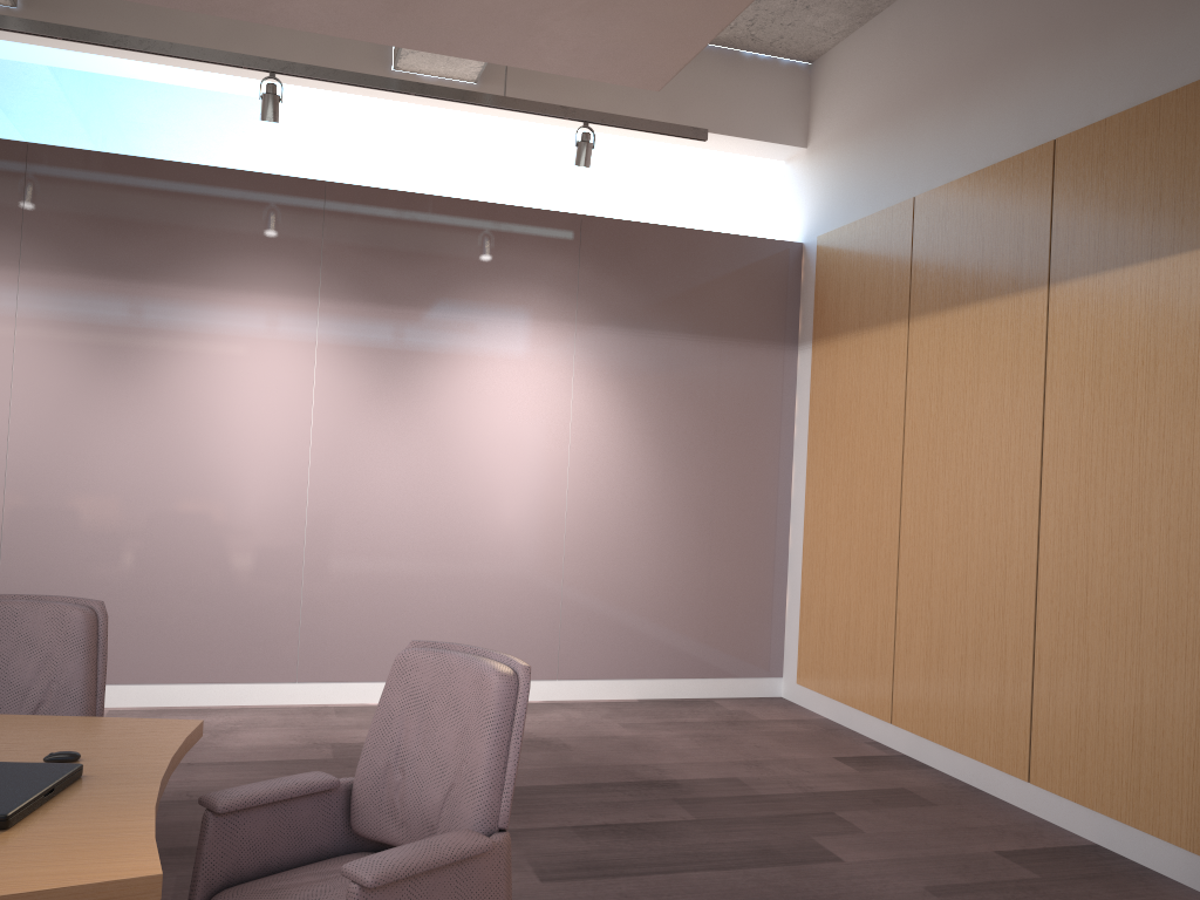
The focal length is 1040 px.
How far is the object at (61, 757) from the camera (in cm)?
216.7
